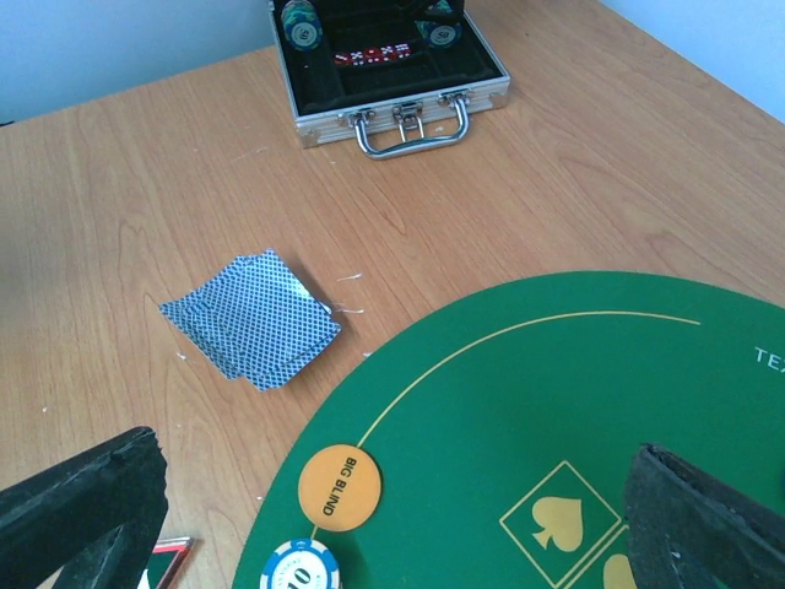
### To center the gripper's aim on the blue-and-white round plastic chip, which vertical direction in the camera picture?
Down

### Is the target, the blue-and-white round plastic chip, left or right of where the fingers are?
Left

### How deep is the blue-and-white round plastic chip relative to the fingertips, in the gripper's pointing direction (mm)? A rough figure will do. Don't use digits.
Eighty-one millimetres

